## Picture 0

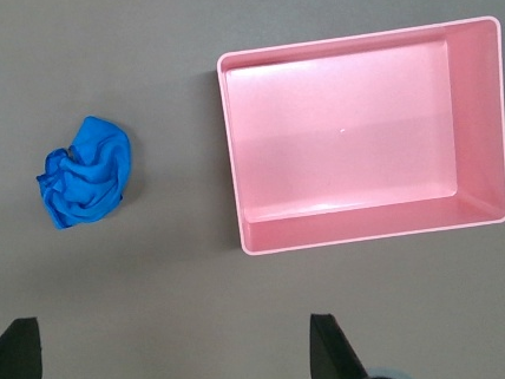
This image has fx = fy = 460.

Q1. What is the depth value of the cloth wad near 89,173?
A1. 58.0 centimetres

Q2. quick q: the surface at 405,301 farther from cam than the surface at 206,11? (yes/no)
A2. yes

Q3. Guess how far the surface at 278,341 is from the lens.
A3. 69.3 centimetres

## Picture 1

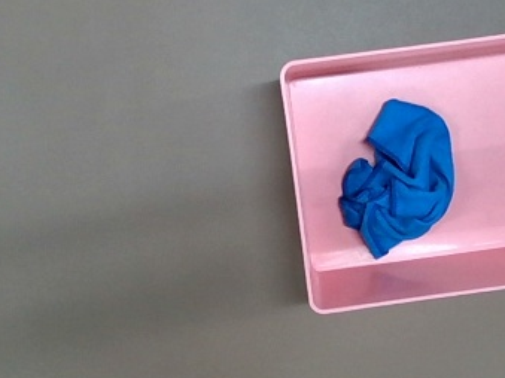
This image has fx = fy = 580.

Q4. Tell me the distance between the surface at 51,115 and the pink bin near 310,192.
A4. 29.4 centimetres

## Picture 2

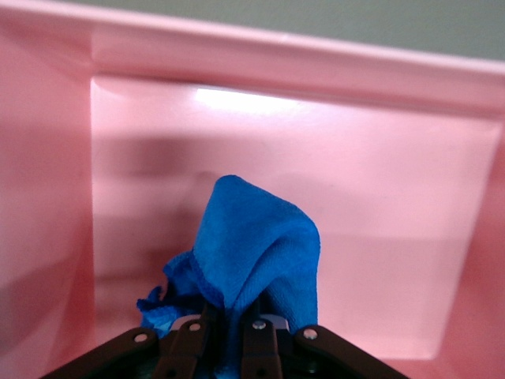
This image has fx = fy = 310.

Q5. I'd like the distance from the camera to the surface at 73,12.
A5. 10.3 centimetres

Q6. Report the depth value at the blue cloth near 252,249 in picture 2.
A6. 14.4 centimetres

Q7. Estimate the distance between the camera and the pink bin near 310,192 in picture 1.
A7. 63.7 centimetres

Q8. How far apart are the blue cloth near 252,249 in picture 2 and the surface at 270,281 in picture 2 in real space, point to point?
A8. 2.2 centimetres

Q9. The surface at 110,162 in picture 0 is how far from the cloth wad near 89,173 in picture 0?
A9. 3.1 centimetres

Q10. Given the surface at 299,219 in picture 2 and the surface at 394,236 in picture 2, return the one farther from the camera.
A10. the surface at 394,236 in picture 2

